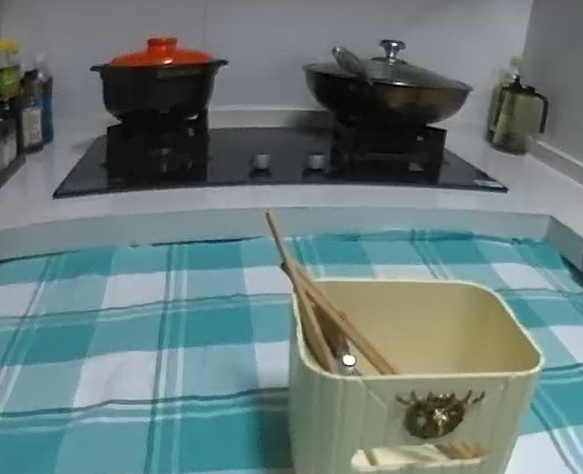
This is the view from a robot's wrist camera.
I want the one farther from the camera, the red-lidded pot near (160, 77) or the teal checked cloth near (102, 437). the red-lidded pot
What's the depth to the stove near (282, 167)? 0.941 meters
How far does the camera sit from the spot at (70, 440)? 0.417 meters
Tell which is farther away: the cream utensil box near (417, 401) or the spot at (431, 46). the spot at (431, 46)
